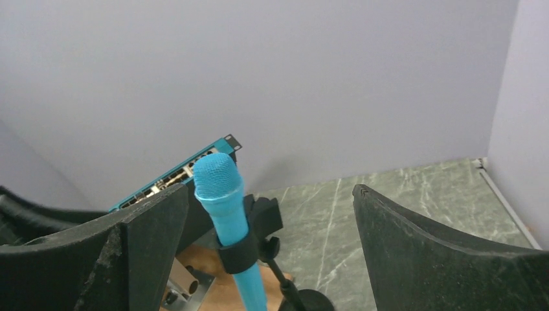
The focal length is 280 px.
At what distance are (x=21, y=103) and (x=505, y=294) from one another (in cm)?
98.3

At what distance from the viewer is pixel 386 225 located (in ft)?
0.33

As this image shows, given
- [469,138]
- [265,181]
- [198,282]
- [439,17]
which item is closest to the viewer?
[439,17]

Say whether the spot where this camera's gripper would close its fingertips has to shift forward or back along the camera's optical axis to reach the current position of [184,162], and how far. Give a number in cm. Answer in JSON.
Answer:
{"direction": "forward", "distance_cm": 39.6}

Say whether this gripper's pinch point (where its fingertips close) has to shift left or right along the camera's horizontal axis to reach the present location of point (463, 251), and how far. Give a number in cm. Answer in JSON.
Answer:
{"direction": "right", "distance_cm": 4.7}

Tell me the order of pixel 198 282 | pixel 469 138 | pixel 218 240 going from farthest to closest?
pixel 469 138, pixel 198 282, pixel 218 240

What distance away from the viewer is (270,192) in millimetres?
823

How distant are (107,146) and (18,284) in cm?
85.1

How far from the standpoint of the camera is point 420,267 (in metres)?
0.08

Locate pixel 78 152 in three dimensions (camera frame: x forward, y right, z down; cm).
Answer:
(81.1, -58.5, -0.5)

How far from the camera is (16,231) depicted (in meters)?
0.17

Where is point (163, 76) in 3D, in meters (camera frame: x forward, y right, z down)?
(0.639, -0.265, -0.178)

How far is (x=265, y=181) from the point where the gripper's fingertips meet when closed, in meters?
0.67

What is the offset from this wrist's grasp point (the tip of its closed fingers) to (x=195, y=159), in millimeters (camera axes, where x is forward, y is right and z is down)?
(407, -160, -9)

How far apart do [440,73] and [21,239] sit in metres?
0.68

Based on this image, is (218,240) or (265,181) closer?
(218,240)

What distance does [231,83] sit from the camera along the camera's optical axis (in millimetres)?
636

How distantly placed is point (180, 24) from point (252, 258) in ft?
1.60

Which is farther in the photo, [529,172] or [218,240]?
[529,172]

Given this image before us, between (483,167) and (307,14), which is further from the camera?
(483,167)

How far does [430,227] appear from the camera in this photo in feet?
0.29

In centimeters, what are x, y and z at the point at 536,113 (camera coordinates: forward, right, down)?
(49.3, 45.6, -7.2)

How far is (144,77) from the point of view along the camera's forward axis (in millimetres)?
645

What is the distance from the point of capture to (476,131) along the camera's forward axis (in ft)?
2.16

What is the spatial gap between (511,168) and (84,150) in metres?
1.08

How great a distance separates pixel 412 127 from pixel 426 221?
63.9 cm

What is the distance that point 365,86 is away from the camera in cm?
61.2
